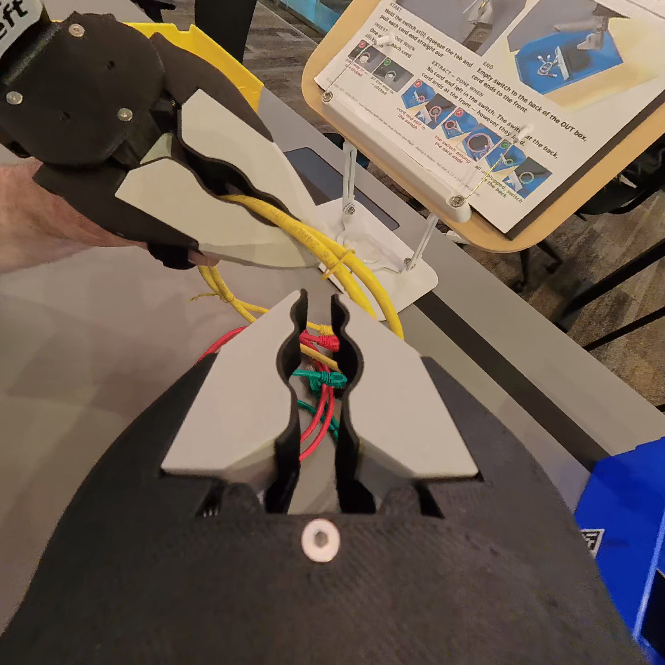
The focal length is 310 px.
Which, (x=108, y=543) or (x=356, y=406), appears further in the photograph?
(x=356, y=406)

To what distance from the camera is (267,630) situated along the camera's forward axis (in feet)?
0.136

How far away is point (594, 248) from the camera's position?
2259mm

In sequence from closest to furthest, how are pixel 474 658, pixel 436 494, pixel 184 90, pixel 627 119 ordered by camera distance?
1. pixel 474 658
2. pixel 436 494
3. pixel 184 90
4. pixel 627 119

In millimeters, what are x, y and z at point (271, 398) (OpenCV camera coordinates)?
(-16, 17, 80)

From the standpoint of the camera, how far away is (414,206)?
1857 millimetres

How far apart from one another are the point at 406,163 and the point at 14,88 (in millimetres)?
285

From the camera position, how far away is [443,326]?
0.456m

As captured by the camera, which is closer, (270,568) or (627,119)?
(270,568)

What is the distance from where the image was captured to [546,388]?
446 millimetres

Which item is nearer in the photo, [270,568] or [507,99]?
[270,568]

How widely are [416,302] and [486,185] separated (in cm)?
19.4

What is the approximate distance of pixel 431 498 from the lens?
6.2 centimetres

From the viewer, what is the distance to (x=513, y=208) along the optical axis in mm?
294

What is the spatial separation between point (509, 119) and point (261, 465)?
37.6 centimetres

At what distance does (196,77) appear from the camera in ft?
0.458

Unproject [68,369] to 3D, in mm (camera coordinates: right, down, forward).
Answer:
(-256, 36, 292)

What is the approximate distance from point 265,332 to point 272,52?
11.442 feet

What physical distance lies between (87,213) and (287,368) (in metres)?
0.112

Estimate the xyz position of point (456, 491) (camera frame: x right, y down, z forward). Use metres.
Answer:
(0.024, 0.031, 0.063)

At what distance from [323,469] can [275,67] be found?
10.442ft

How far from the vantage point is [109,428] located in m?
0.278

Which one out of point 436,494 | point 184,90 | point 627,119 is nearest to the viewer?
point 436,494
